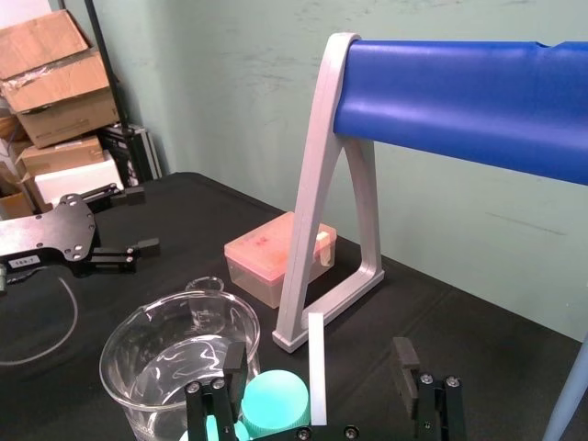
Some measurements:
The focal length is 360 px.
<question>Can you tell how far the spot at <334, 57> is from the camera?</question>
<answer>27.1 centimeters</answer>
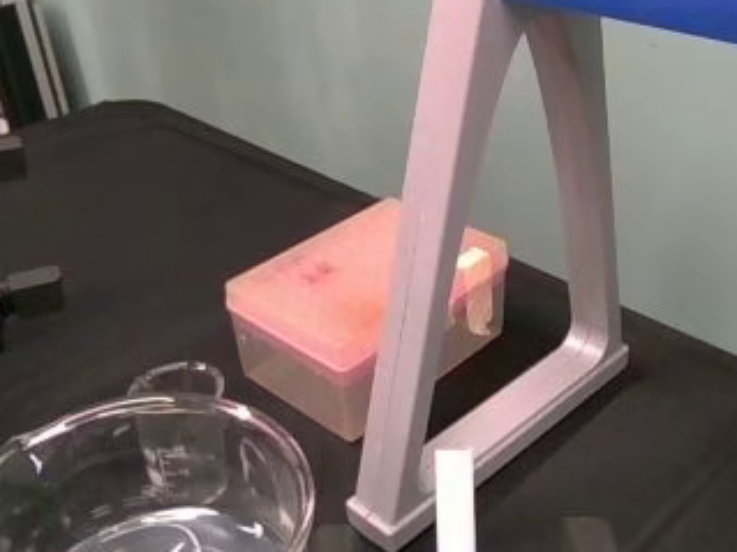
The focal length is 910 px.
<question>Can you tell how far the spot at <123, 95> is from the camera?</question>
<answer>153.4 centimeters</answer>
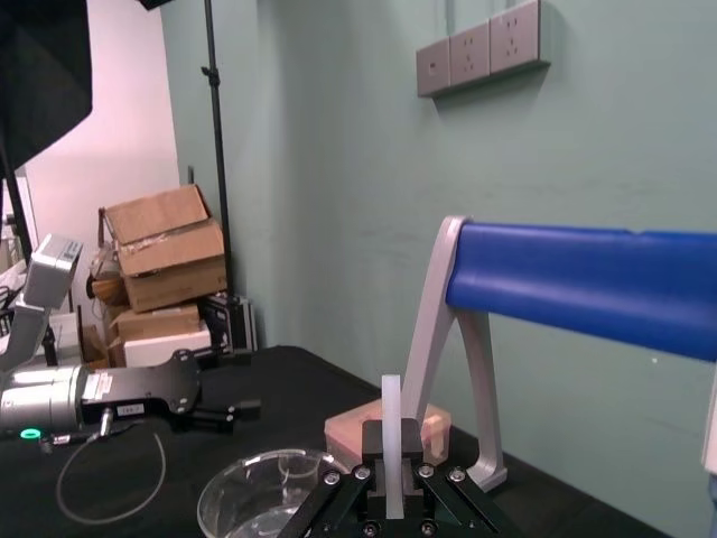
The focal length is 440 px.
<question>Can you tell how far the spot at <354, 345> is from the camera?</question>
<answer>123.7 centimeters</answer>
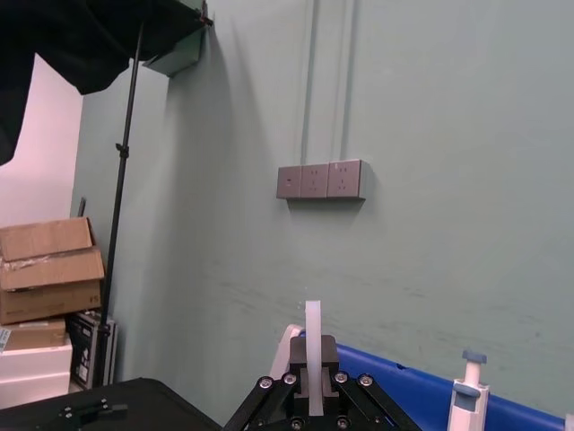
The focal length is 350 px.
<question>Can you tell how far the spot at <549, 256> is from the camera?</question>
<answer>57.9 centimeters</answer>
